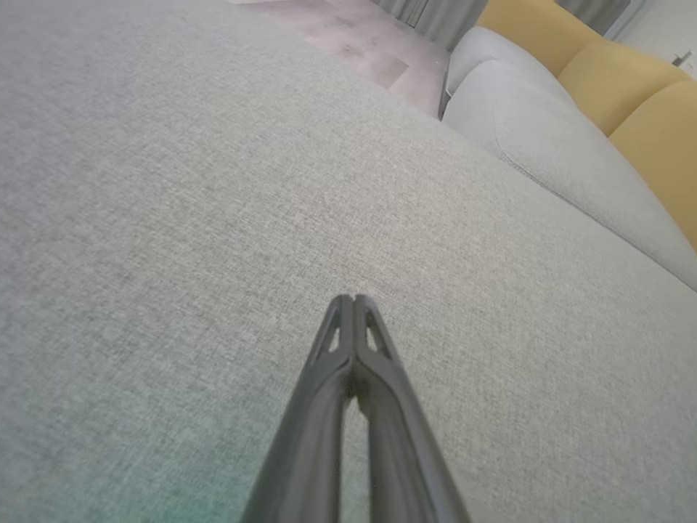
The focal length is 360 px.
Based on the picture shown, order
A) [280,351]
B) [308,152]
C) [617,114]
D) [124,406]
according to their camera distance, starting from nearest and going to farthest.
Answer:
1. [124,406]
2. [280,351]
3. [308,152]
4. [617,114]

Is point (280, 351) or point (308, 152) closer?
point (280, 351)

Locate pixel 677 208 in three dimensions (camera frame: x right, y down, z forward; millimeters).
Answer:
(872, -141, 910)

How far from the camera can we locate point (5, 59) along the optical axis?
168 millimetres

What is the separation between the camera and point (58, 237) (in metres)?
0.124

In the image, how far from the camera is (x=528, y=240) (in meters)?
0.257

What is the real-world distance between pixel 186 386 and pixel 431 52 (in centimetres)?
317.5

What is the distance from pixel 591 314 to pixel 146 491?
256mm

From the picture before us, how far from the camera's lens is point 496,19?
93.33 inches

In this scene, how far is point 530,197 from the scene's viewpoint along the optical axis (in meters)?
0.326

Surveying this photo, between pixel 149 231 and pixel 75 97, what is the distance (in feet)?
0.294

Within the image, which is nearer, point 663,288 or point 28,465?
point 28,465

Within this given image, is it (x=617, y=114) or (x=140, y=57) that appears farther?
(x=617, y=114)

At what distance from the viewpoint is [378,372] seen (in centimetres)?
7.4

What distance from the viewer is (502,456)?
0.139m

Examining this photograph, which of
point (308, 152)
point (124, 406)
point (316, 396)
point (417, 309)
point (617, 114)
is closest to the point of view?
point (316, 396)

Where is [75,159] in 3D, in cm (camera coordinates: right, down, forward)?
(-11.3, -4.2, 14.6)

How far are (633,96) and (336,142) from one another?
5.695 feet

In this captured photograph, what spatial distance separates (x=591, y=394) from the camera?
0.179 m

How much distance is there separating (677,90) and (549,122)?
865 mm

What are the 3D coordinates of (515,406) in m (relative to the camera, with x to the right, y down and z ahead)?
(0.076, 0.066, 0.156)

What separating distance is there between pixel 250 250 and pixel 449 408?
106 mm

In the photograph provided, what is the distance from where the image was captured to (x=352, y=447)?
0.120m
